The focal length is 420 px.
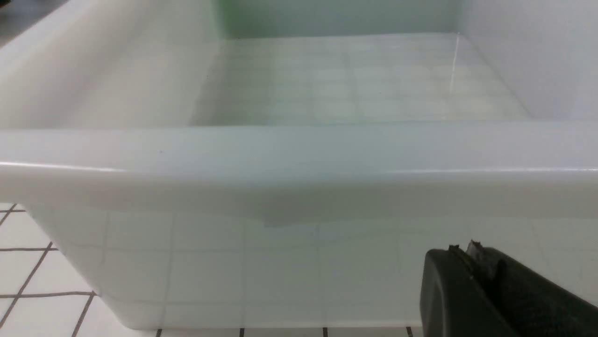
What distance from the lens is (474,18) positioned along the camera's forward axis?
0.546 m

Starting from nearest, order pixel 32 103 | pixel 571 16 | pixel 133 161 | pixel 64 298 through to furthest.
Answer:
pixel 133 161 → pixel 32 103 → pixel 64 298 → pixel 571 16

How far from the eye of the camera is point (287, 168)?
12.2 centimetres

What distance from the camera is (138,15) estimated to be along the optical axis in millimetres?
323

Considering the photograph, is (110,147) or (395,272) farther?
(395,272)

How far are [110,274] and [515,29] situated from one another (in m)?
0.451

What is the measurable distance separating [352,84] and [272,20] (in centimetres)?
18.6

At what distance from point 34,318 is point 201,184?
7.62 inches

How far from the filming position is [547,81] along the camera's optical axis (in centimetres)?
38.9

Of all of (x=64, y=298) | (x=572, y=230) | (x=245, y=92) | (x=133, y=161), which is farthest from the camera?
(x=245, y=92)

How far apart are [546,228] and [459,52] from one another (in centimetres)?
42.7

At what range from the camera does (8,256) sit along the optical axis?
292 millimetres

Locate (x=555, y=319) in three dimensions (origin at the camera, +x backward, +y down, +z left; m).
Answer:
(-0.083, 0.029, -0.050)

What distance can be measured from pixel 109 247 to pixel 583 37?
1.247 feet

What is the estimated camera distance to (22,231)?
31.1 cm

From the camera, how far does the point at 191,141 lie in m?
0.132

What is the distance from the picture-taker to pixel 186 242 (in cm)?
17.6

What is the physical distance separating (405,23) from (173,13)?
0.329 metres

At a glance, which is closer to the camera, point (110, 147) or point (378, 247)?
point (110, 147)

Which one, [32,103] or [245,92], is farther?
[245,92]

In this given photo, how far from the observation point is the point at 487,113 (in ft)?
1.371

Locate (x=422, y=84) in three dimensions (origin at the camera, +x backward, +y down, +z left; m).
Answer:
(-0.469, -0.099, -0.134)

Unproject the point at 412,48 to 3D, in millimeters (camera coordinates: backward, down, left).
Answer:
(-550, -162, -145)
